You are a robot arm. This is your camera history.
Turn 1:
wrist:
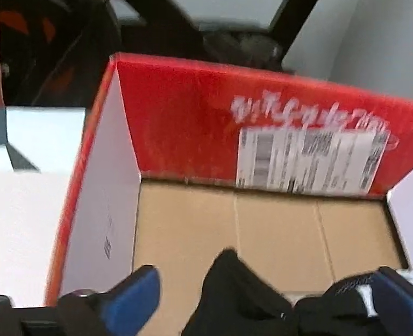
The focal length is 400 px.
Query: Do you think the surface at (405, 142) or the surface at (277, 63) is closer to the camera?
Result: I'd say the surface at (405, 142).
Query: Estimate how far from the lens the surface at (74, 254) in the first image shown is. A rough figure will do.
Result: Estimated at 7 inches.
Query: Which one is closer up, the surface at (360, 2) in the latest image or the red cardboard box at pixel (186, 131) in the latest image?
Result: The red cardboard box at pixel (186, 131) in the latest image, I think.
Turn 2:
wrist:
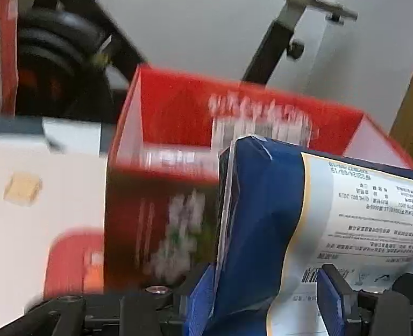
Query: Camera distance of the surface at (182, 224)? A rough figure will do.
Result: It's roughly 12 inches from the lens.
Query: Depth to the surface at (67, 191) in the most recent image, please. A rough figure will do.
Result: Depth: 17 inches.
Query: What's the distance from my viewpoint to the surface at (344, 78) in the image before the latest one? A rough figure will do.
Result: I'd estimate 45 inches.
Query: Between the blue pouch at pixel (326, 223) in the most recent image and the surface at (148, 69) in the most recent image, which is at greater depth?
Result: It's the surface at (148, 69) in the most recent image.
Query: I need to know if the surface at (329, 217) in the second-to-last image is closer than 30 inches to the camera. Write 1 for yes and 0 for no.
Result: 1
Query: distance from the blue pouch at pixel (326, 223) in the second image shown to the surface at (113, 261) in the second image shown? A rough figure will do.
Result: I get 9 inches.
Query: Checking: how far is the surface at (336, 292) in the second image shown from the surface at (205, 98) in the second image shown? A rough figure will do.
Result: It's about 16 inches.
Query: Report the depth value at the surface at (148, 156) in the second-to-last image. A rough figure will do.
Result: I'd estimate 13 inches.
